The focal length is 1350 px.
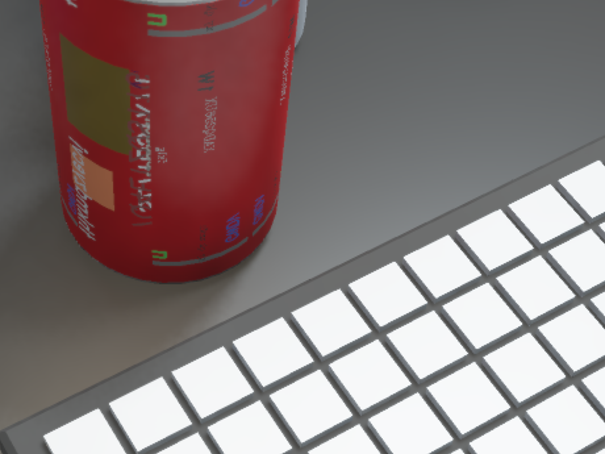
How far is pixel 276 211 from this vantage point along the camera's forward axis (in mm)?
416

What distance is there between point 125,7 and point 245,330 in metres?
0.108

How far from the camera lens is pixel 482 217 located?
40.3 centimetres

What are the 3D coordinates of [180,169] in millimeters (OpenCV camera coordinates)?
(-31, -15, 348)

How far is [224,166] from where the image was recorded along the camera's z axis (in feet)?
1.160

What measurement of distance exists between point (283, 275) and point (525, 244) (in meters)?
0.071

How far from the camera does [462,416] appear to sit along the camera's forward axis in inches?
14.15

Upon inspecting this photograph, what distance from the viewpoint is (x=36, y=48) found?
17.61 inches

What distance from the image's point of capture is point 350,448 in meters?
0.351

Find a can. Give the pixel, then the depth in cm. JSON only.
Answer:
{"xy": [169, 41], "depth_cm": 31.0}

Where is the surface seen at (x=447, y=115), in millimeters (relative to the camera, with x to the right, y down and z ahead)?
(47, -37, 444)

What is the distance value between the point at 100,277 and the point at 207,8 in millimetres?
119

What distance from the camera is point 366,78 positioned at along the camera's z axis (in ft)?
1.479

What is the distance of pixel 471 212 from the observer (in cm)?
40.3
